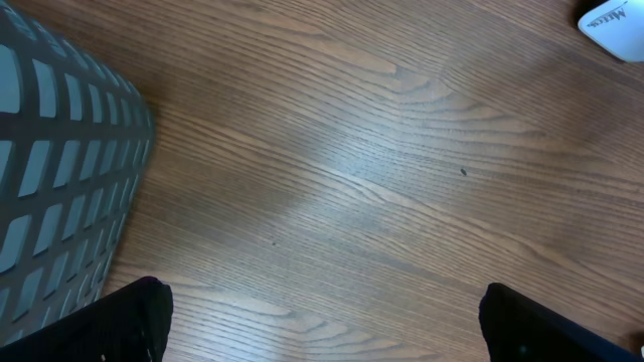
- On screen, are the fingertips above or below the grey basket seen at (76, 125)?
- In the shot, the fingertips are below the grey basket seen at (76, 125).
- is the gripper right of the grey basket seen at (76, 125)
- yes
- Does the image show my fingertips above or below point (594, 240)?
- In the image, the fingertips are below point (594, 240).
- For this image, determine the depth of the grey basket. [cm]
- The depth is 16.3 centimeters.
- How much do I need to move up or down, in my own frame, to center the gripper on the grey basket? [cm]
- Go 2.6 centimeters up.
